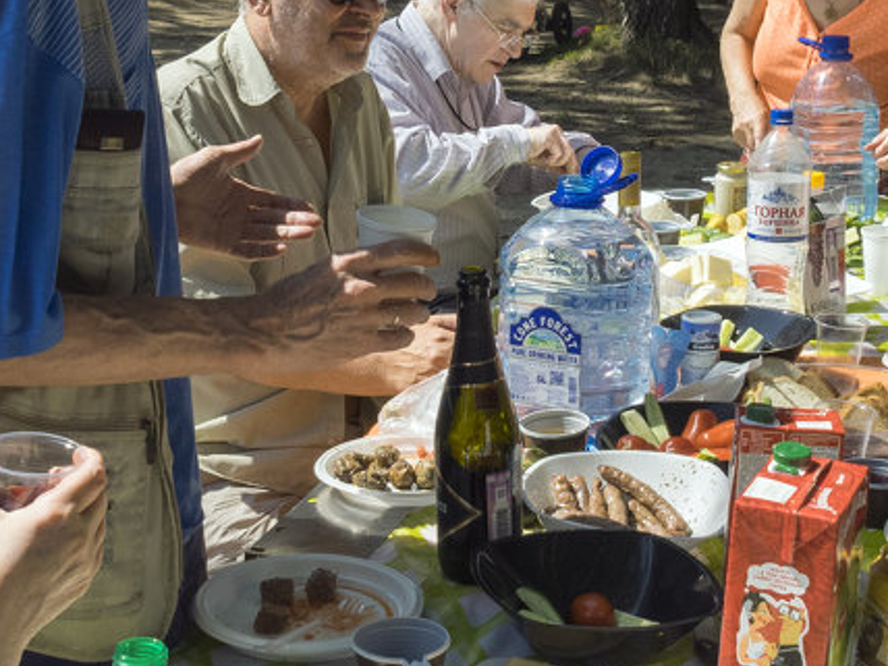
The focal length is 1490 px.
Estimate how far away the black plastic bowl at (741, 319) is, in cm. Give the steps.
Endpoints: (659, 325), (816, 325)
True size: about 33.5 cm
Size in pixels = 816 - 659 = 157 px
Depth = focal length * true size / size in pixels = 1490 * 33.5 / 157 = 317.9 cm
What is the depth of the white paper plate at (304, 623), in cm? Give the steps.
Endpoints: (193, 608), (421, 608)
True size: about 30.7 cm
Size in pixels = 421 - 193 = 228 px
Depth = focal length * true size / size in pixels = 1490 * 30.7 / 228 = 200.6 cm
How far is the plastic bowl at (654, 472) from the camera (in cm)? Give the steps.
Endpoints: (521, 484), (729, 499)
True size: about 32.6 cm
Size in pixels = sqrt((729 - 521)^2 + (499 - 484)^2) = 209 px
Depth = focal length * true size / size in pixels = 1490 * 32.6 / 209 = 232.4 cm
